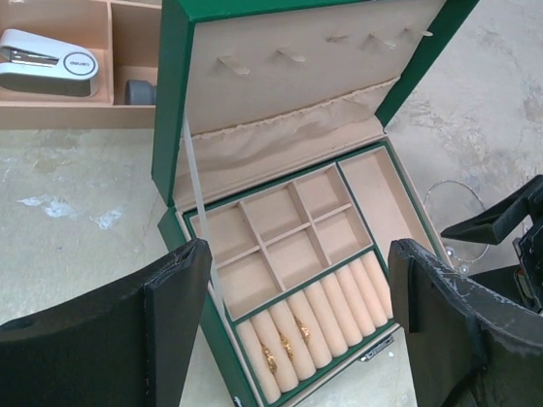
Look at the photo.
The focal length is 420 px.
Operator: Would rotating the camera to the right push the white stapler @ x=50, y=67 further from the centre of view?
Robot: yes
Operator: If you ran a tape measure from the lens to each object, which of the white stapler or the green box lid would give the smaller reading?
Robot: the green box lid
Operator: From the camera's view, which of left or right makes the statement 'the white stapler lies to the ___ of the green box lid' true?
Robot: left
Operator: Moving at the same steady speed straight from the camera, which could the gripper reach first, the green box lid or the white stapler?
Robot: the green box lid
